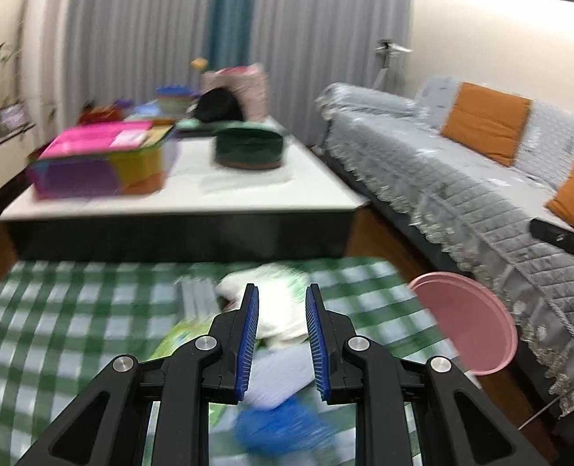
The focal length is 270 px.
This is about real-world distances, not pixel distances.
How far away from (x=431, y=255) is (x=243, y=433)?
0.919 meters

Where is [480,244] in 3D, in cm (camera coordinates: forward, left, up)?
(66.7, -57.7, -3.8)

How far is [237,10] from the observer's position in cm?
148.4

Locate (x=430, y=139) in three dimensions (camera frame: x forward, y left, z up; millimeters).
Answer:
(1174, -719, 464)

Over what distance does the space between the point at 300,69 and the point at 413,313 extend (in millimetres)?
2095

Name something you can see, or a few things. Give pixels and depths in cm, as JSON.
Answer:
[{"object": "flat green packet", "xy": [183, 334], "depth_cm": 27.1}, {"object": "soft white wrapper", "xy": [279, 311], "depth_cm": 30.0}]

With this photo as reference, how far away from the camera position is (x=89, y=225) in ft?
1.017

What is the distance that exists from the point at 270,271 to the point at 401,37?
2.583 metres

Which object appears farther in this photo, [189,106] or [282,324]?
[189,106]

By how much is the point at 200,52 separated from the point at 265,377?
2119mm

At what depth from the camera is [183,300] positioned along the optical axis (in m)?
0.329

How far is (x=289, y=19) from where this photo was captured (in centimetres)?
164.4

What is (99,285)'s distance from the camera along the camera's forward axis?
320mm

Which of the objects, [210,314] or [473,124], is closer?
[210,314]

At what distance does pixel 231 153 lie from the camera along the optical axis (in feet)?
1.494

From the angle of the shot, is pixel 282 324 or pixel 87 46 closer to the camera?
pixel 282 324

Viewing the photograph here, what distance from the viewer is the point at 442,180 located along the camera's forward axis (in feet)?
2.662

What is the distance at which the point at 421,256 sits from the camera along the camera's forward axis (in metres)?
1.033
